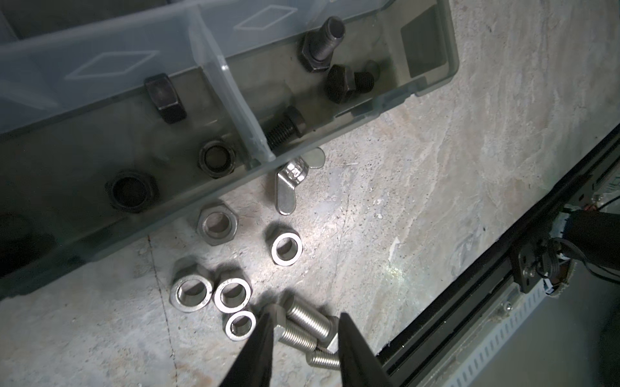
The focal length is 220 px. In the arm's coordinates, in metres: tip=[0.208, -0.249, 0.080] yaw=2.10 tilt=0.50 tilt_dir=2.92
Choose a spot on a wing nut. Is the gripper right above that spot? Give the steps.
Wing nut: at (288, 181)
Where the gripper would land: (267, 260)
Error right in the image ≈ 0.012 m
Error up in the image ≈ 0.056 m
Image right, in the arm's axes = (cos(yaw), sin(yaw)) = (cos(2.10), sin(2.10)) = (-0.505, 0.863)
Image up, in the arm's axes = (-sin(yaw), cos(yaw)) = (-0.863, -0.505)
Move = error right × image right + error up × image up = 0.012 × (-0.505, 0.863) + 0.056 × (-0.863, -0.505) = (-0.054, -0.018) m
New position = tip + move = (0.208, -0.249) + (-0.054, -0.018) = (0.154, -0.267) m
Distance to move = √((-0.054)² + (-0.018)²) = 0.057 m
Lined up (within 0.02 m)? 0.057 ≥ 0.02, so no
